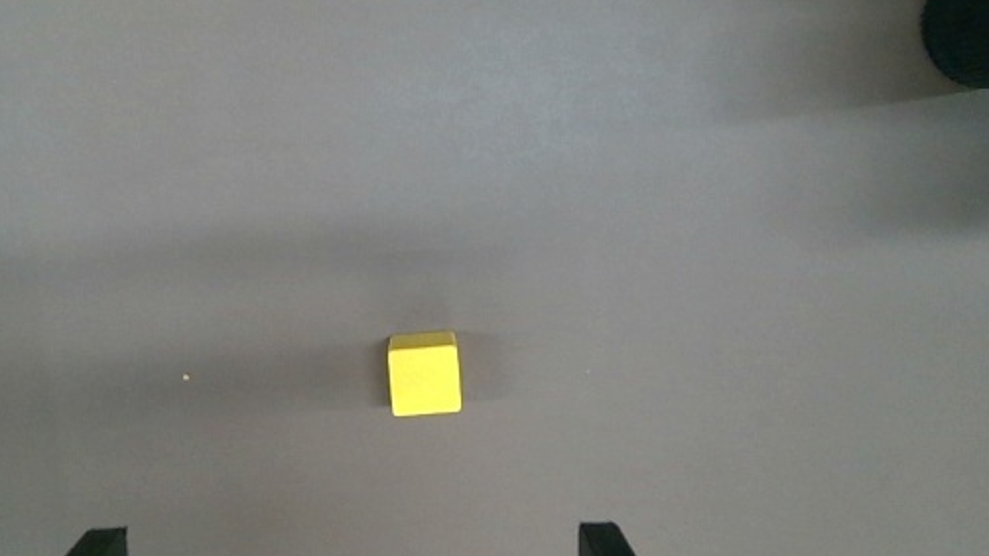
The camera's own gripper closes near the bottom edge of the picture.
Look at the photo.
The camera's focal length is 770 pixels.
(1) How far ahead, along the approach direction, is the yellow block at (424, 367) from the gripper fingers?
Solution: Approximately 37.7 cm
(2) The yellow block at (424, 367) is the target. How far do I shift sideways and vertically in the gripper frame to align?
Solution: Right: 2.8 cm / down: 6.0 cm
